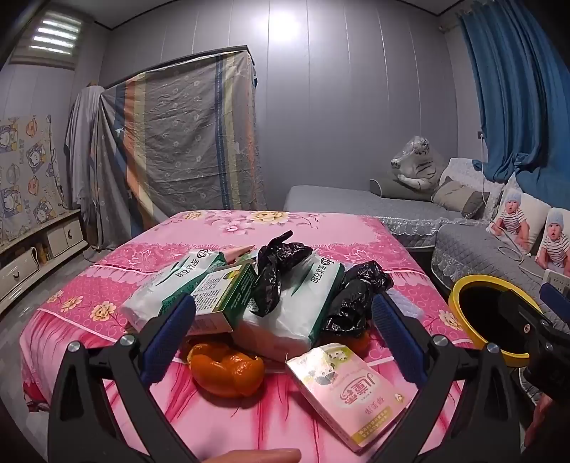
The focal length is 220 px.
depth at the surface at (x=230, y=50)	119.0cm
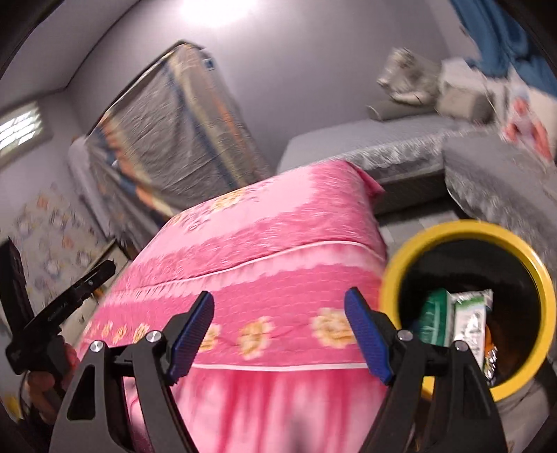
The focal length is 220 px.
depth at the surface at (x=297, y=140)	167.9cm
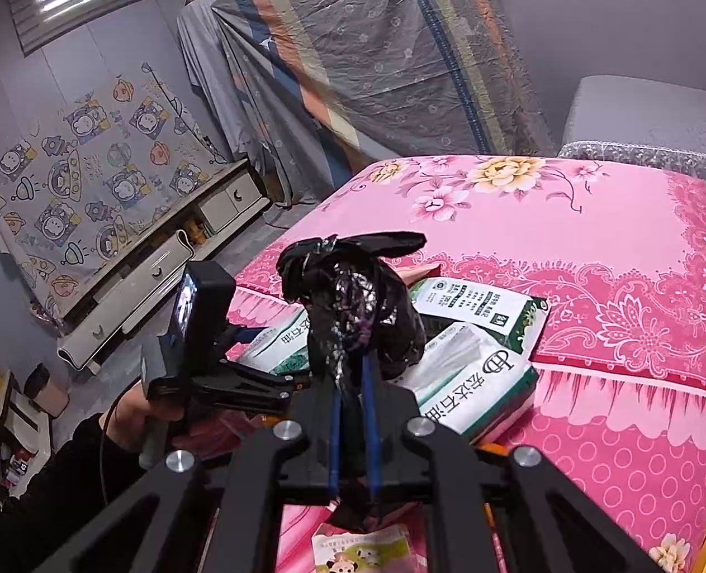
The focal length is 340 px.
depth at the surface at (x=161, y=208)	211.5cm
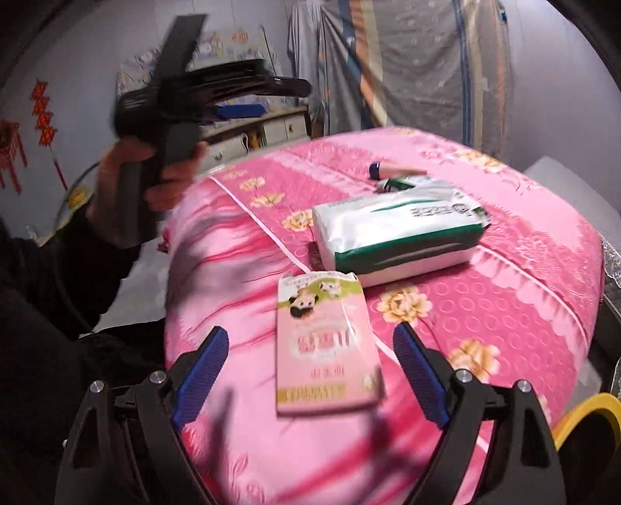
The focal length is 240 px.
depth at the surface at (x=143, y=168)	14.7cm
